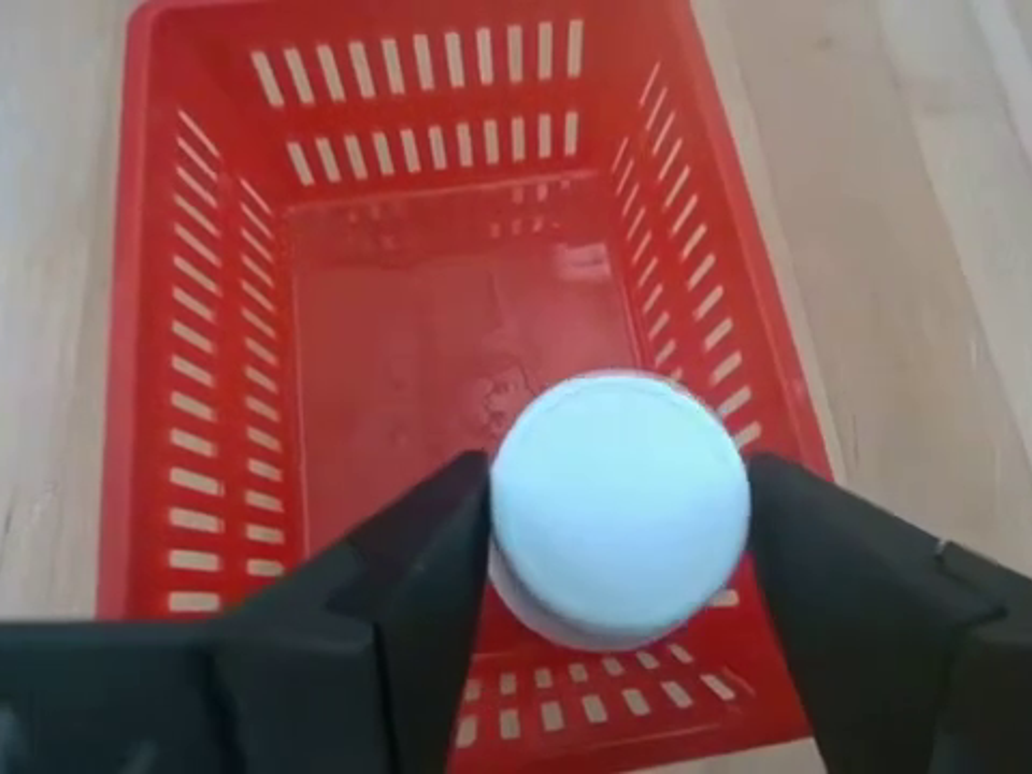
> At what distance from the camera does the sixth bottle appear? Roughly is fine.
9 centimeters, roughly.
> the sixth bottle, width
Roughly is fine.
3 centimeters
